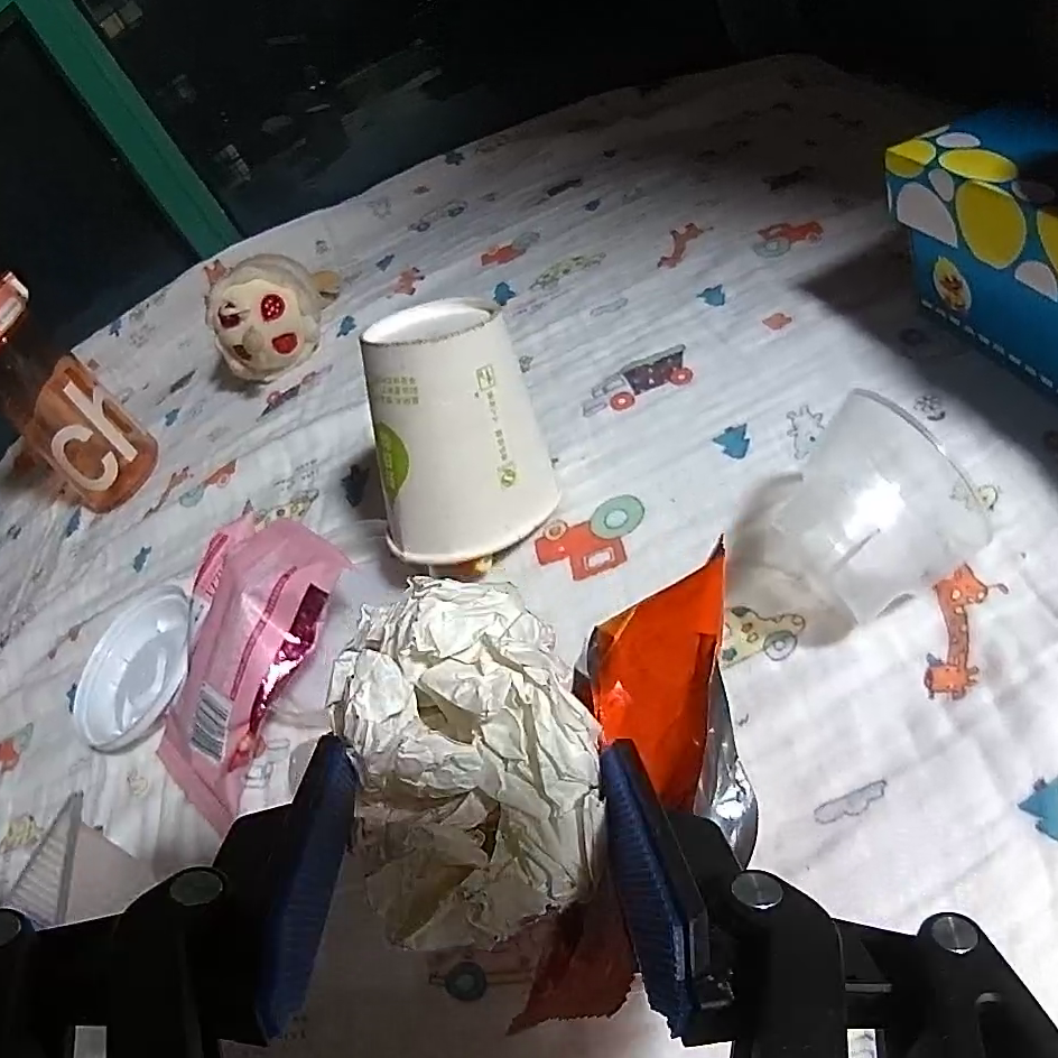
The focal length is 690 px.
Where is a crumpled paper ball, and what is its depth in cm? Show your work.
Location: (470, 742)
Opposite edges: (363, 783), (599, 730)
Span in the image = sqrt((599 - 363)^2 + (783 - 730)^2) = 242 px
Actual span ≈ 4.2 cm
Depth = focal length * actual span / span in the image = 690 * 4.2 / 242 = 12.0 cm
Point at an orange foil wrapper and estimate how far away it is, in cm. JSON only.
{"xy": [666, 687], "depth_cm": 14.1}
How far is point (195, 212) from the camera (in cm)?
55.2
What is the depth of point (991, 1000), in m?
0.050
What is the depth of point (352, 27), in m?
0.475
